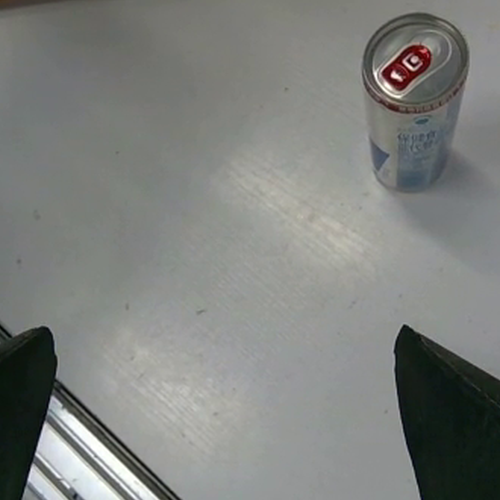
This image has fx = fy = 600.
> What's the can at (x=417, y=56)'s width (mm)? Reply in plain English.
In reality, the can at (x=417, y=56) is 46 mm wide.
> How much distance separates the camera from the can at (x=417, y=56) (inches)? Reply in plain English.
The estimated depth of the can at (x=417, y=56) from the camera is 11.6 in.
